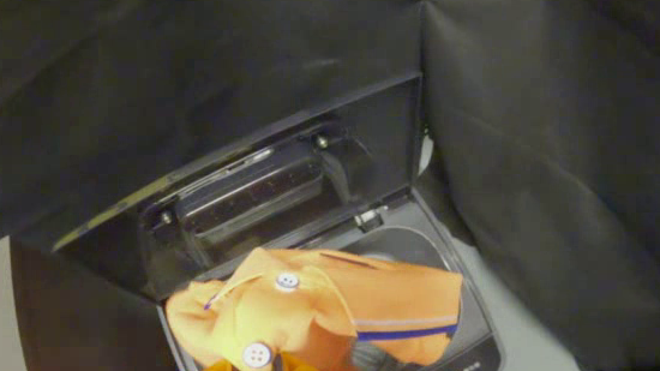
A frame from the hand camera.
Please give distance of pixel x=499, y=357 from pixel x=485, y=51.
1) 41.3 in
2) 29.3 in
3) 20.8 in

3

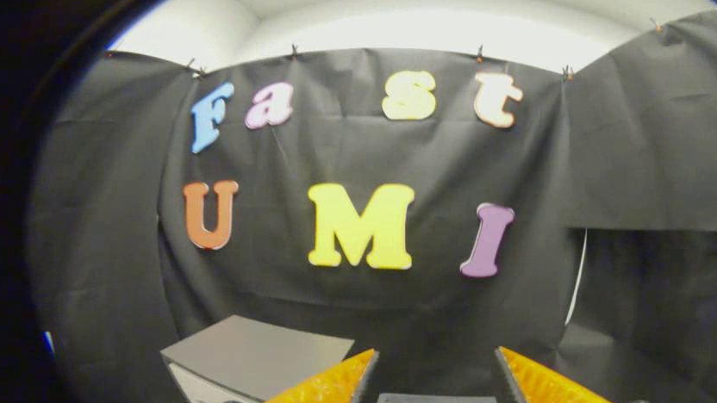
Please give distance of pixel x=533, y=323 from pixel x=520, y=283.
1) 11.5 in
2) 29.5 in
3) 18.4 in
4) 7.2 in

4

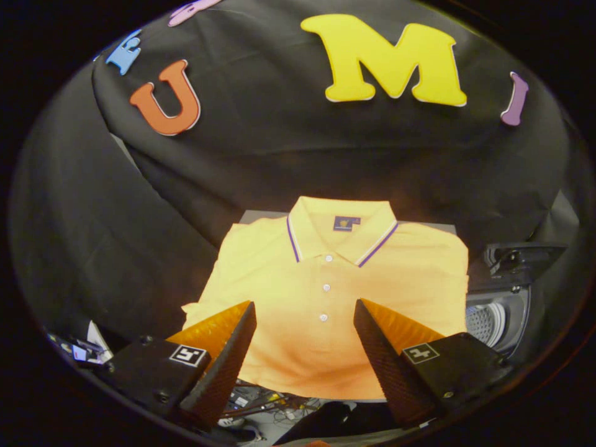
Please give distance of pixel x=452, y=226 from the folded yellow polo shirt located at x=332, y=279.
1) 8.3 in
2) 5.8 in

1

